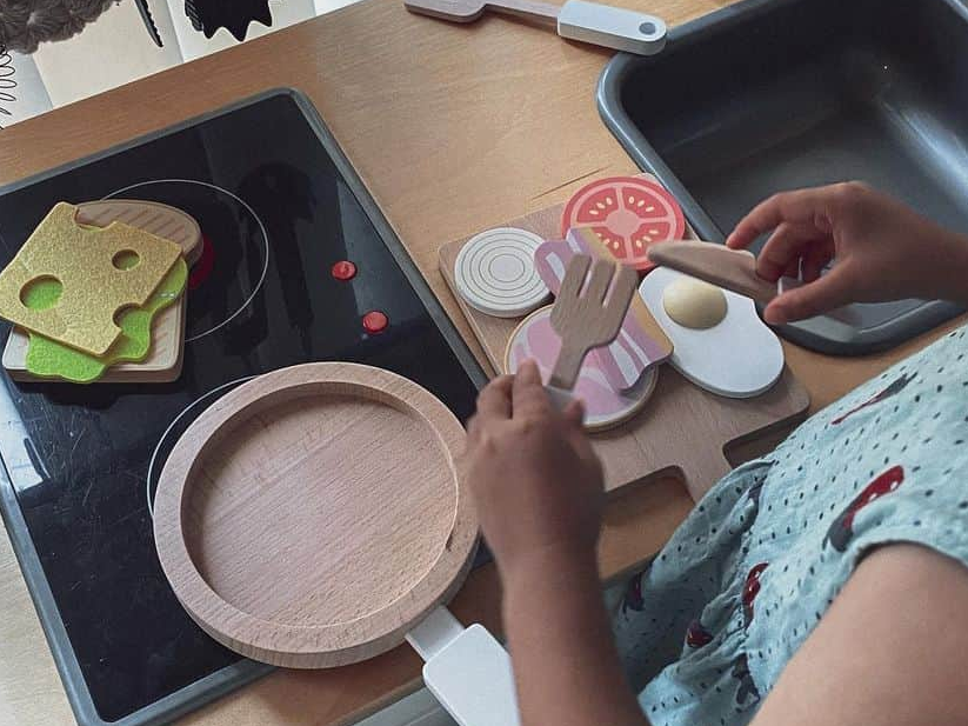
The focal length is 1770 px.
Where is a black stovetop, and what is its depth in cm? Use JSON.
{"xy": [135, 428], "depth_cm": 88.3}
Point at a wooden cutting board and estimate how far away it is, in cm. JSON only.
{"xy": [671, 410], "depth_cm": 89.1}
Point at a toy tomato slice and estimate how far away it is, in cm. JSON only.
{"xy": [626, 217], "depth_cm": 95.3}
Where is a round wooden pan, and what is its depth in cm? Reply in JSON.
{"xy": [315, 513], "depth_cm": 85.2}
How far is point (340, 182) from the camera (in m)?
0.982
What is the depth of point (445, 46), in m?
1.051
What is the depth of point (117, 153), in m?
0.988
